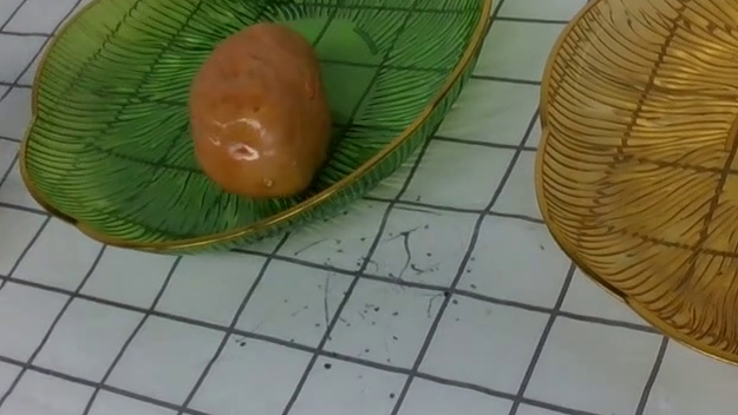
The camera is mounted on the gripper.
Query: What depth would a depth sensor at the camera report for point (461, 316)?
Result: 43.7 centimetres
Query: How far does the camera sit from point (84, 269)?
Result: 54.8 centimetres
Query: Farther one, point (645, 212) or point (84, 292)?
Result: point (84, 292)
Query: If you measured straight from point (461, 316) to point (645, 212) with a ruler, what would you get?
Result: 8.7 centimetres
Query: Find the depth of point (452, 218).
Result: 47.2 centimetres
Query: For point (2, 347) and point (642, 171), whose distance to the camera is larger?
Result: point (2, 347)
